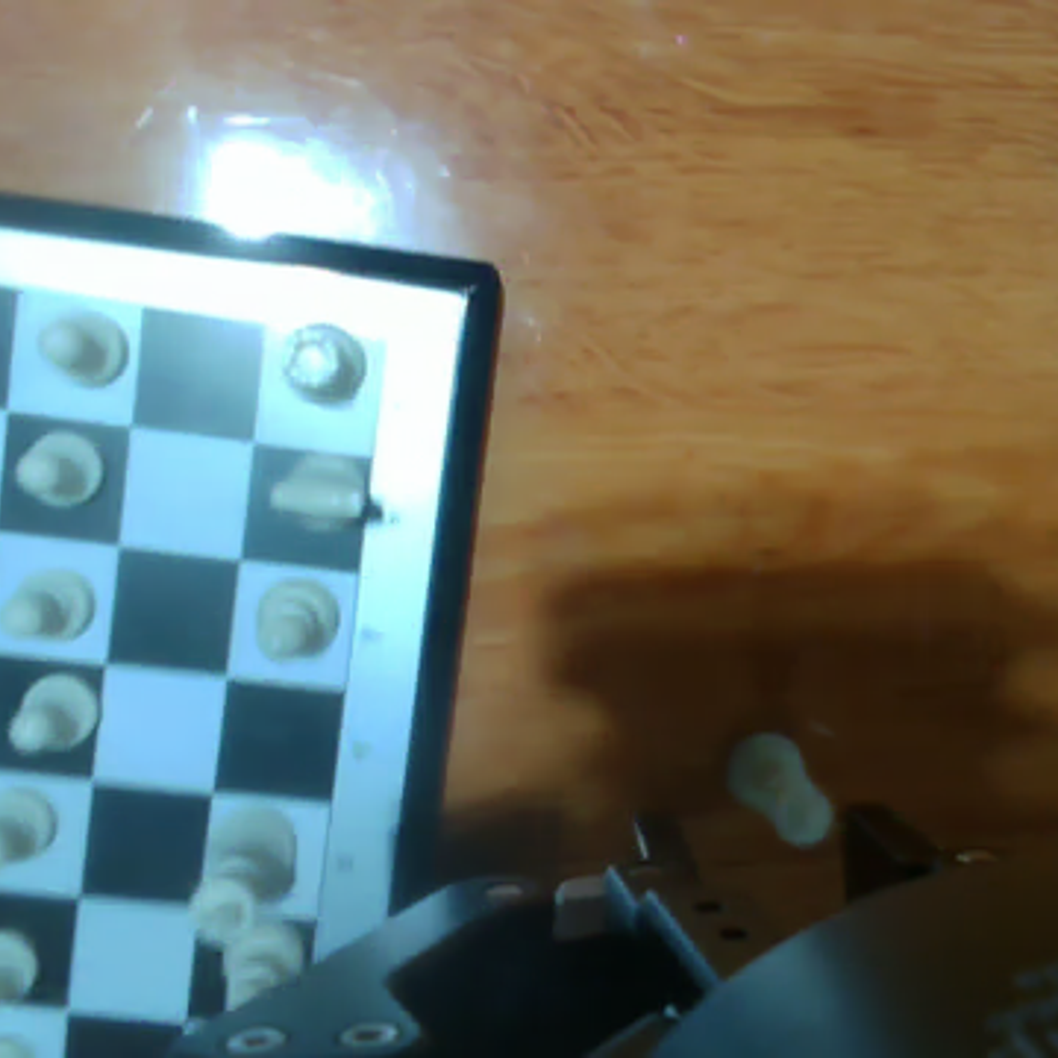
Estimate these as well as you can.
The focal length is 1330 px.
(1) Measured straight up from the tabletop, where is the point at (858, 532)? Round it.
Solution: 0 centimeters
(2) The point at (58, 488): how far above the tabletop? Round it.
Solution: 2 centimeters
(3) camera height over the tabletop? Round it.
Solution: 27 centimeters
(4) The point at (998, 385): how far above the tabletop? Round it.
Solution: 0 centimeters
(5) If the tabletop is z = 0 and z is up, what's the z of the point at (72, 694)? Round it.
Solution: 2 centimeters
